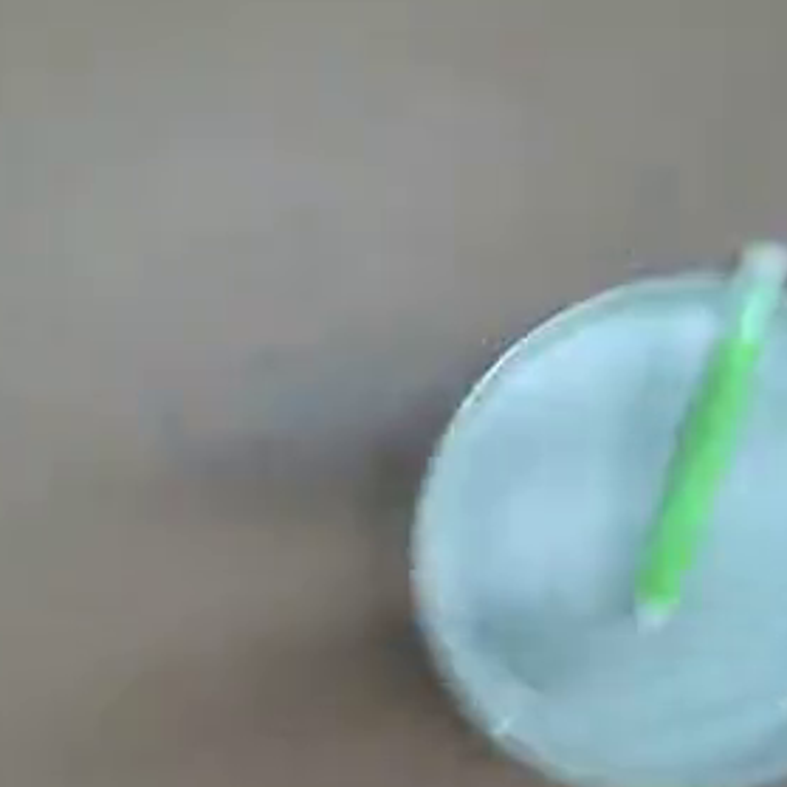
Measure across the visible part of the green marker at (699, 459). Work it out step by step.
True size ≈ 13.7 cm
Edges: (645, 623), (772, 243)
Apparent size = √((772 - 645)² + (623 - 243)²) = 401 px
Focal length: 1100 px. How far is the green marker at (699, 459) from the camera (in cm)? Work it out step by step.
Distance = focal length · true size / apparent size = 1100 · 13.7 / 401 = 37.6 cm
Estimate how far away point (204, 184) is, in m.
0.375
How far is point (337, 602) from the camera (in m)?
0.401
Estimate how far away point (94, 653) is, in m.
0.404
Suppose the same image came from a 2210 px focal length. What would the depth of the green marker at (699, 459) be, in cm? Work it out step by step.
Distance = focal length · true size / apparent size = 2210 · 13.7 / 401 = 75.5 cm
